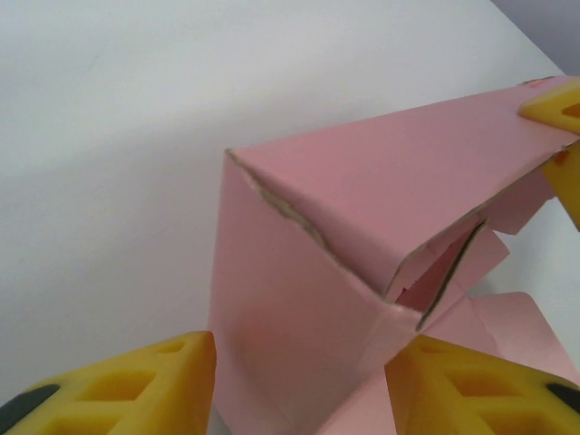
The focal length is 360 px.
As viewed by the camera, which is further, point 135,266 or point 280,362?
point 135,266

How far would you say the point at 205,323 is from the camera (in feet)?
0.47

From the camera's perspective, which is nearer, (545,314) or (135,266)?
(135,266)

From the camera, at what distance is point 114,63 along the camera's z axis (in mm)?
182

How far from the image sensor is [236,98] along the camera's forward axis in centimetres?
20.7

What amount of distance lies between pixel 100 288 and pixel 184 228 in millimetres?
41

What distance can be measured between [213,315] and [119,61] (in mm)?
154

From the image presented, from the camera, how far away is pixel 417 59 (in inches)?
12.84

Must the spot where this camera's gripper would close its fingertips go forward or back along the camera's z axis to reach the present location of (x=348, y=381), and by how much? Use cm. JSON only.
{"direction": "back", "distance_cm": 2.7}

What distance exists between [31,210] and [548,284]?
0.32m

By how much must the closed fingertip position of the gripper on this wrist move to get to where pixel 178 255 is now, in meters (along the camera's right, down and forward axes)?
(-0.048, -0.019, 0.058)

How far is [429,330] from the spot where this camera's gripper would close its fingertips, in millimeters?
122

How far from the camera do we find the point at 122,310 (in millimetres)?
132

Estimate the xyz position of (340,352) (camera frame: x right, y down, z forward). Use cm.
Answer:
(1.0, 2.4, 6.3)

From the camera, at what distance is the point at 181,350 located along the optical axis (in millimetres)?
78

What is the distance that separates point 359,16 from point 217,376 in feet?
1.05

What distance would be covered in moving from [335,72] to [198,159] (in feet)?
0.46

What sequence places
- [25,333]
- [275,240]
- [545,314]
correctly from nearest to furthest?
1. [275,240]
2. [25,333]
3. [545,314]

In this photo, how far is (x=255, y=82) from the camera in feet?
0.72

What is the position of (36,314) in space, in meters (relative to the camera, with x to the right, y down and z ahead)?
(-0.086, 0.033, 0.121)

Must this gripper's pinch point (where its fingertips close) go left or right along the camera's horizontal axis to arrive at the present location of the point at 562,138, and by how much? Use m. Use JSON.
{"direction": "right", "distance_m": 0.078}

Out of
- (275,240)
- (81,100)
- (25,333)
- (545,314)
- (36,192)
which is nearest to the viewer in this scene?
(275,240)

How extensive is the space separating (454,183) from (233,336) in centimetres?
6.6

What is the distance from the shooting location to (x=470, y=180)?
2.90 inches

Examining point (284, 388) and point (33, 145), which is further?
point (33, 145)

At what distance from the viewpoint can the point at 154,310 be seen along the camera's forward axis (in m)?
0.14

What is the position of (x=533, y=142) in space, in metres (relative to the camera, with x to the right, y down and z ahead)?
(0.068, -0.021, 0.098)
